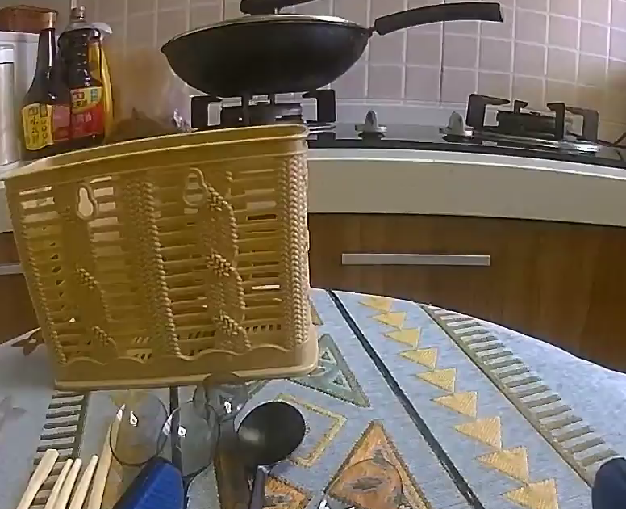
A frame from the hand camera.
Input: how far away is point (89, 24) from the camera in this shot
Use cm. Just the number.
Output: 85
Input: Find a black wok. Give the pixel, then the depth in cm. Write 'not visible' for anything that's not in the picture.
Output: (273, 55), 61 centimeters
Input: Point to the kitchen counter. Write 'not visible' for anything that's not in the picture.
Output: (475, 168)
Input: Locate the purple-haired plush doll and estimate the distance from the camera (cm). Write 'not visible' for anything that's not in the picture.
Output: not visible
Input: What distance separates the yellow slatted utensil basket at (169, 257) from the camera? Use cm. Just the number. Write 'not visible' for anything that's not in the picture.
Output: 27
